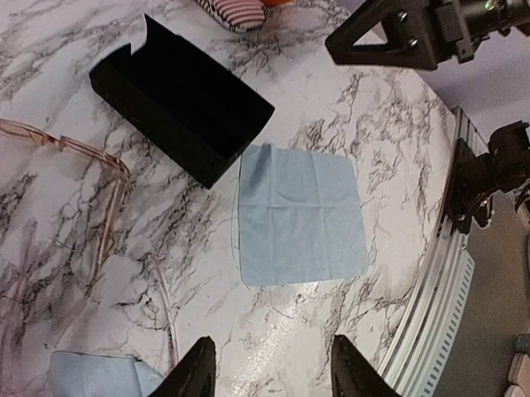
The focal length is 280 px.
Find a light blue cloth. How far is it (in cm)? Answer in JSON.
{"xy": [301, 219], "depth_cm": 26.7}
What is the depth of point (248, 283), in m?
0.23
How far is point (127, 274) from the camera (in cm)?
19.7
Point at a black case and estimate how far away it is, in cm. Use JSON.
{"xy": [197, 112], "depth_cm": 24.4}
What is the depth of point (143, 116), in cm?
21.3
